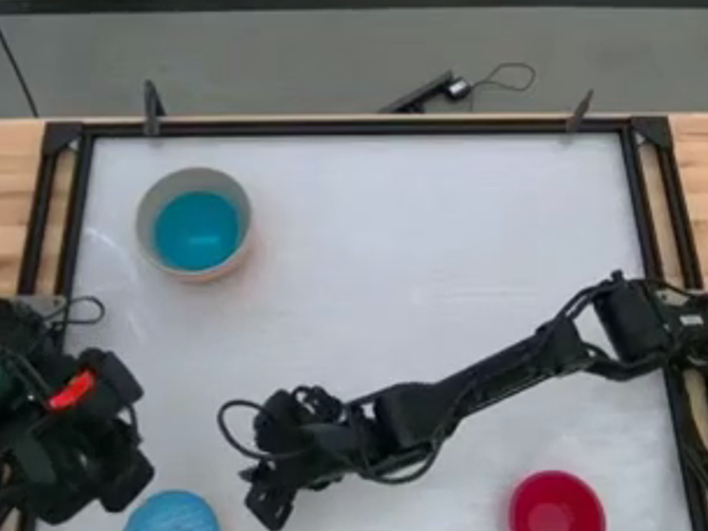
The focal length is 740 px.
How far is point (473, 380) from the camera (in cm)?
73.6
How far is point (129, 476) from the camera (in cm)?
73.5
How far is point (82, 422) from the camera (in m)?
0.74
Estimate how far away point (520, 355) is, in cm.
71.6
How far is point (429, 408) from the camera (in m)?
0.75
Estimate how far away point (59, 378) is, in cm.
81.0
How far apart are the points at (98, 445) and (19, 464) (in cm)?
12.2
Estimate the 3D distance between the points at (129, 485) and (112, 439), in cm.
5.9
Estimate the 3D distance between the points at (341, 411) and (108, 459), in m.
0.29
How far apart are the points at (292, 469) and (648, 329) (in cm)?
37.4
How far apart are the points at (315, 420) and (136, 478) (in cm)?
21.1
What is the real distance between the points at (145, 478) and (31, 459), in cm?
13.3
